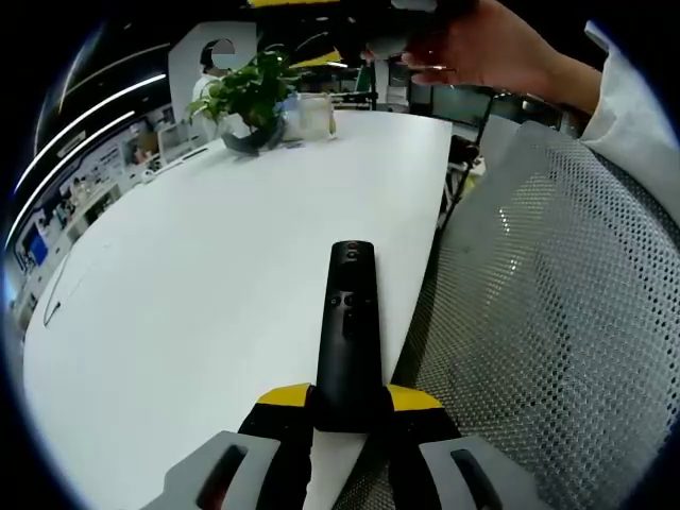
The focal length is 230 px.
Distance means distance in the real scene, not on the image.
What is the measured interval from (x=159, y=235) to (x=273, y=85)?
0.474m

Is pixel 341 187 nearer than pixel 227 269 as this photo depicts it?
No

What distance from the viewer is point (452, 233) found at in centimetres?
20.6

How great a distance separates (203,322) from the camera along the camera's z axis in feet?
0.517

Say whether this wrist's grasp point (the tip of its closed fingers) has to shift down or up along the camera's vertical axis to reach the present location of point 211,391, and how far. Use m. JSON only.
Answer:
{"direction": "down", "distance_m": 0.034}

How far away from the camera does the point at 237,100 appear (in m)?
0.421

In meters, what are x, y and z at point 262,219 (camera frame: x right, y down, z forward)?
(-0.109, -0.063, 0.261)

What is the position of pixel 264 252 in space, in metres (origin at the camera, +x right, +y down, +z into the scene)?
(-0.088, -0.018, 0.217)

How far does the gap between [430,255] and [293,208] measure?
17.6 centimetres

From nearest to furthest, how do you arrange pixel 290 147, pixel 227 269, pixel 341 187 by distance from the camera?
pixel 227 269
pixel 341 187
pixel 290 147

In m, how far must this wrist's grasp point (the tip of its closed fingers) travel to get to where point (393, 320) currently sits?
0.050

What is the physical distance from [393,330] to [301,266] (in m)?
0.101

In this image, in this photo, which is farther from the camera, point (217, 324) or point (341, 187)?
point (341, 187)

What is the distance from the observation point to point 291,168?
0.385 metres

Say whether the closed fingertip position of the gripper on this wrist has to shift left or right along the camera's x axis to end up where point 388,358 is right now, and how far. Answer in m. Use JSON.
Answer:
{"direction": "right", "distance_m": 0.027}

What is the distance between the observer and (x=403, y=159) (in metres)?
0.407

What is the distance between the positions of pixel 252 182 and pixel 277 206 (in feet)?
0.423

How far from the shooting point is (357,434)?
0.095 meters

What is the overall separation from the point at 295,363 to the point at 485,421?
0.119 meters

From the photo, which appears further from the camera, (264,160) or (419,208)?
(264,160)

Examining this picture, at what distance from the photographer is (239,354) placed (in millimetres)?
140

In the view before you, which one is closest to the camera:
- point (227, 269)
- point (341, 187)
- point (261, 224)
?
point (227, 269)

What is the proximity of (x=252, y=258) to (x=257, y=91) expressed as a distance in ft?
1.730

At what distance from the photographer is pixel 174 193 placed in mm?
376

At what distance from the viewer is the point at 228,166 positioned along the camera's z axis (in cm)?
44.9

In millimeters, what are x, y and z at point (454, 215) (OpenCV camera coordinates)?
(112, -59, 219)

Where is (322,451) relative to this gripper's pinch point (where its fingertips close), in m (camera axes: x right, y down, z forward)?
(-0.013, 0.052, -0.028)
